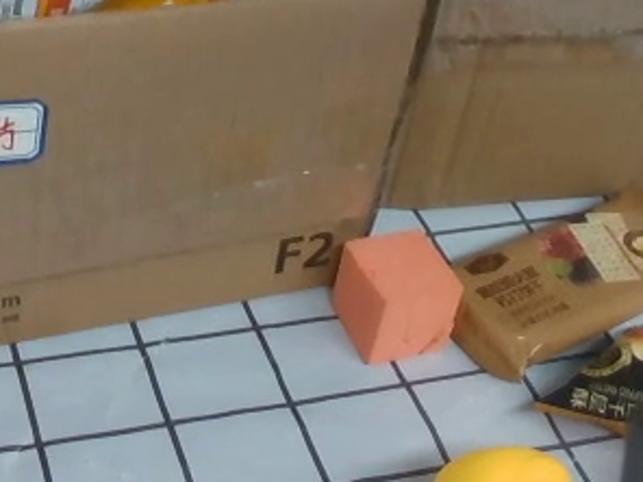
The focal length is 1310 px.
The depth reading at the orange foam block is 508 mm.
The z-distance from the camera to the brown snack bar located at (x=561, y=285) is 549 mm.
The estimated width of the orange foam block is 51 mm.
